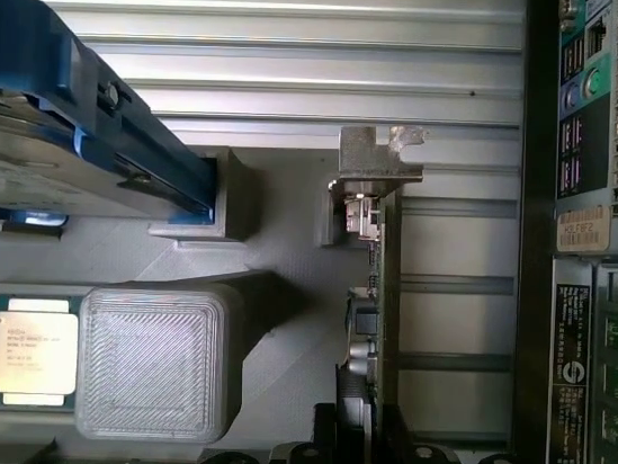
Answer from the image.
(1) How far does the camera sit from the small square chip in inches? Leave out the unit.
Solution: 8.1
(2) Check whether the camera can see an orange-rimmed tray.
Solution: no
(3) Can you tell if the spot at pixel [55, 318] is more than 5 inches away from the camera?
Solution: yes
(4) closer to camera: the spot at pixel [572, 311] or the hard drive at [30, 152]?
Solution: hard drive at [30, 152]
